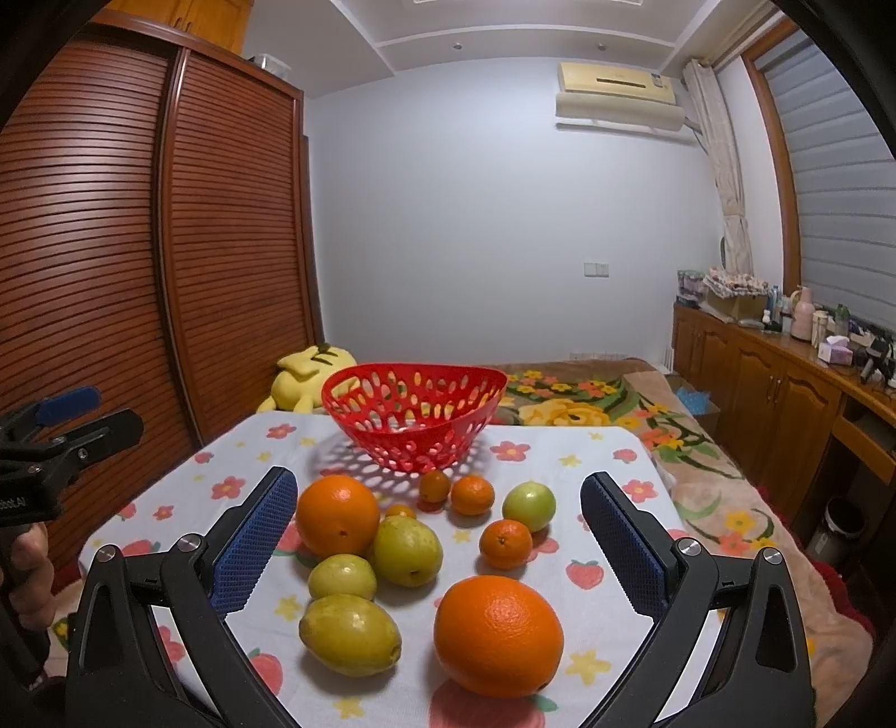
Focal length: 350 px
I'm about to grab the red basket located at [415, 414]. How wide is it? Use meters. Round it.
~0.18 meters
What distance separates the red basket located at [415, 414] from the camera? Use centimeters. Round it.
~54 centimeters
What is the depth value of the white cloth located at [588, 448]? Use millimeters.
~440 millimeters
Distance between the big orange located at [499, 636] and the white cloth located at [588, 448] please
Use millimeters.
~349 millimeters
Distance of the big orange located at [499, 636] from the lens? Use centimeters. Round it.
~14 centimeters
